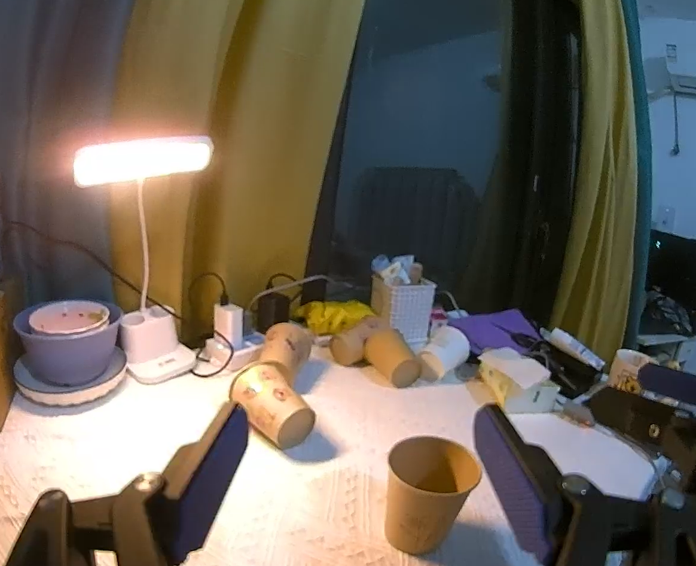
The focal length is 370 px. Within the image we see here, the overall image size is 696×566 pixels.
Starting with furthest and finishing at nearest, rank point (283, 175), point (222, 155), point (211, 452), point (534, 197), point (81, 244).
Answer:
1. point (534, 197)
2. point (283, 175)
3. point (222, 155)
4. point (81, 244)
5. point (211, 452)

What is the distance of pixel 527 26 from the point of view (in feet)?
3.392

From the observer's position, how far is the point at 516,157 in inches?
46.20

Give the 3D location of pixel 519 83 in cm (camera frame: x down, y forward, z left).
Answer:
(-77.3, 113.3, -63.4)

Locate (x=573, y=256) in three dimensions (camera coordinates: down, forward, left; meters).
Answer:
(-0.102, 1.052, -0.745)

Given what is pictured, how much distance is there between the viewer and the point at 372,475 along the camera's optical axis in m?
0.331

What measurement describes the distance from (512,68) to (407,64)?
2.023ft

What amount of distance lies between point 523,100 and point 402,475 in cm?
134.3

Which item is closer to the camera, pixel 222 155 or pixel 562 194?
pixel 222 155

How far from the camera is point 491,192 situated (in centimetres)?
122.6

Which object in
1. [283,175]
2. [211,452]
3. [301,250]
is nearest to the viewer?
[211,452]

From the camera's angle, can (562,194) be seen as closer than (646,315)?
Yes

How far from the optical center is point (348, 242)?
820 millimetres

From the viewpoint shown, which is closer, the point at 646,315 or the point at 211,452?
the point at 211,452

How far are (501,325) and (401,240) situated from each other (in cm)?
35.1

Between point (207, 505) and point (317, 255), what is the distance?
64.0 cm

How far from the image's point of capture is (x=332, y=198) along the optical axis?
706mm

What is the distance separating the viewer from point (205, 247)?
54.6cm

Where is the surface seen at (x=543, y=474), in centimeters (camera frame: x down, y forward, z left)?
(4.6, 7.3, -4.9)

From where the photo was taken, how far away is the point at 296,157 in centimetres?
57.0

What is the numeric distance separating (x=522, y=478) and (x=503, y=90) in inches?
56.30

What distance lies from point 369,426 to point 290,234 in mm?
349

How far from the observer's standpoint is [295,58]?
19.54 inches
